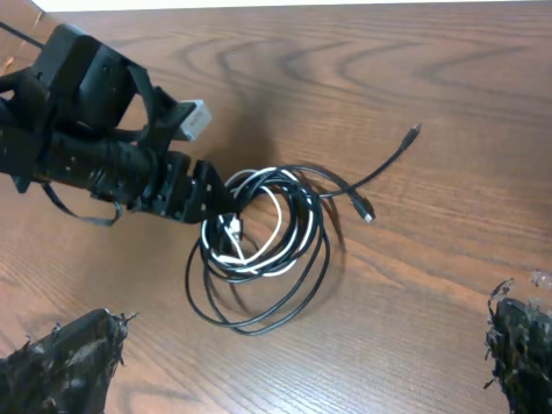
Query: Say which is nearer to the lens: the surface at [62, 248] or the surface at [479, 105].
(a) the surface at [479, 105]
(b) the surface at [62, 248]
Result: (a)
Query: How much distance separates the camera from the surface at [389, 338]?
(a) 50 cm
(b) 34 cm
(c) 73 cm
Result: (b)
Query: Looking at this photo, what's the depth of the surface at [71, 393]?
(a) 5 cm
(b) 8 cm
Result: (b)
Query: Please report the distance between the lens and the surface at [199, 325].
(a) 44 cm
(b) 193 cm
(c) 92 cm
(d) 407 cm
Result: (a)
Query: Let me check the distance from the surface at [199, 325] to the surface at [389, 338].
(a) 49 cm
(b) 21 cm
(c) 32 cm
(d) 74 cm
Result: (b)
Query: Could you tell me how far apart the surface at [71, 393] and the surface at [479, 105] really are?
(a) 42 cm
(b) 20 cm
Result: (a)
